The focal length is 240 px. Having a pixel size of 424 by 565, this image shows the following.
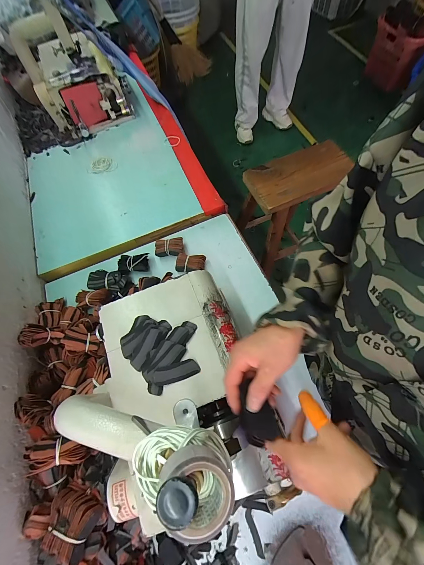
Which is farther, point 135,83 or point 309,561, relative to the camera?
point 135,83

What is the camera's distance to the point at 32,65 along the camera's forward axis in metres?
0.80

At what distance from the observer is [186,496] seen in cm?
12.1

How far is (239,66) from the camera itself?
5.313ft

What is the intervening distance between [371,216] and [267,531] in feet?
1.64

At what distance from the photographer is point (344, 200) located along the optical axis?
267 mm

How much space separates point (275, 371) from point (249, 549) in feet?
1.12

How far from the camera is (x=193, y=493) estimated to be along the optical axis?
121mm

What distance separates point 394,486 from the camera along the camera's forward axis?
0.21 meters

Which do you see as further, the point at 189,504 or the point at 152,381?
the point at 152,381

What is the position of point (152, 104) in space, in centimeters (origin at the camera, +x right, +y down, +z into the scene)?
(-22.0, -64.2, 93.4)

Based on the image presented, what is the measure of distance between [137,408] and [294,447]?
22.0 cm

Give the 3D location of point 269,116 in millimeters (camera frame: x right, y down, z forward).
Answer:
(422, -1218, 1935)

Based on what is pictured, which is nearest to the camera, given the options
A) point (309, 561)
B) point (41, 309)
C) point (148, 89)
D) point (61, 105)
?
point (309, 561)

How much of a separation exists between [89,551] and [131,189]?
78.0 cm

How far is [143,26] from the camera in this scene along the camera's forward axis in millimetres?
1708

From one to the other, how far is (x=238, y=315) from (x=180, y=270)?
188 mm

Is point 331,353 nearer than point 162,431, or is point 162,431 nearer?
point 162,431

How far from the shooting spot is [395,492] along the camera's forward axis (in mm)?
205

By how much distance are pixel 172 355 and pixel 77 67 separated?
93.4 cm

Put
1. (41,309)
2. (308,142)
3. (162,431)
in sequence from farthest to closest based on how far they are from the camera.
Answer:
(308,142) → (41,309) → (162,431)

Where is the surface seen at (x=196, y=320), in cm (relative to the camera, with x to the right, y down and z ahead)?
(-2.8, 6.6, 40.8)

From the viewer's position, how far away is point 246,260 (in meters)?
0.62
